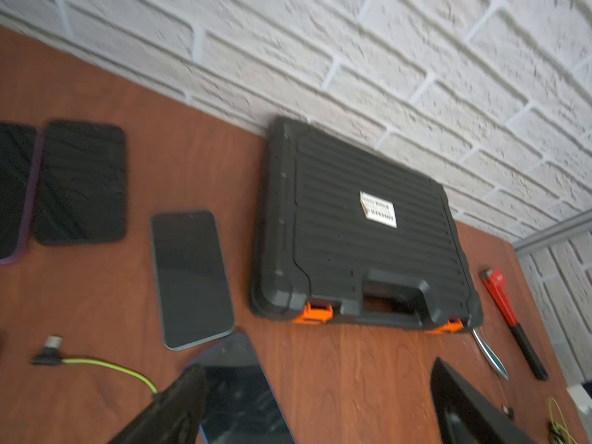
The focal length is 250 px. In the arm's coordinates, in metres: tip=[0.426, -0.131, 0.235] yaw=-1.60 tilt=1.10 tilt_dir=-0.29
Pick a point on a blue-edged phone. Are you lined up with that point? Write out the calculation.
Blue-edged phone: pixel (242, 412)
Spot straight below the gripper: (225, 388)
Error right in the picture ≈ 0.022 m
Error up in the picture ≈ -0.019 m
Picture right, in the arm's axes = (cos(yaw), sin(yaw)) = (cos(-1.60), sin(-1.60)) = (-0.029, -1.000)
Picture up, in the arm's axes = (-sin(yaw), cos(yaw)) = (1.000, -0.029)
Move = error right · picture right + error up · picture up = 0.022 · (-0.029, -1.000) + (-0.019) · (1.000, -0.029) = (-0.020, -0.021) m
New position = tip + move = (0.426, -0.131) + (-0.020, -0.021) = (0.406, -0.152) m
Distance to move = √((-0.020)² + (-0.021)²) = 0.029 m
Lined up (within 0.02 m)? 0.029 ≥ 0.02, so no
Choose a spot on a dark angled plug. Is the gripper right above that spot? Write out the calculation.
Dark angled plug: pixel (48, 358)
Spot straight below the gripper: (225, 388)
Error right in the picture ≈ -0.149 m
Error up in the picture ≈ 0.020 m
Picture right, in the arm's axes = (cos(yaw), sin(yaw)) = (cos(-1.60), sin(-1.60)) = (-0.029, -1.000)
Picture up, in the arm's axes = (-sin(yaw), cos(yaw)) = (1.000, -0.029)
Move = error right · picture right + error up · picture up = -0.149 · (-0.029, -1.000) + 0.020 · (1.000, -0.029) = (0.024, 0.148) m
New position = tip + move = (0.426, -0.131) + (0.024, 0.148) = (0.450, 0.017) m
Distance to move = √(0.024² + 0.148²) = 0.150 m
Lined up (within 0.02 m)? 0.150 ≥ 0.02, so no
